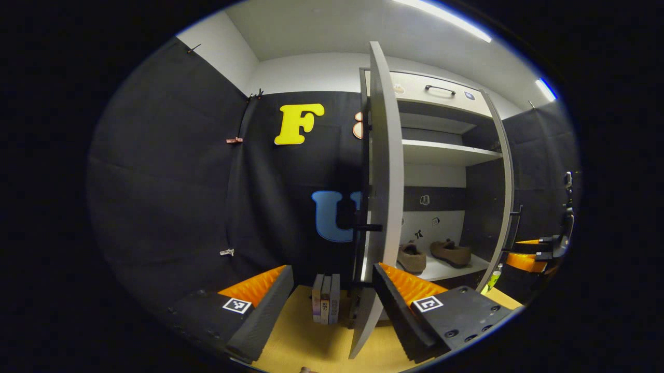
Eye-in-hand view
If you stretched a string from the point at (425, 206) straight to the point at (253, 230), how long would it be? 916 mm.
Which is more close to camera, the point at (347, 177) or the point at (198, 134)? The point at (198, 134).
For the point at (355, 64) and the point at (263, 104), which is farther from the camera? The point at (355, 64).
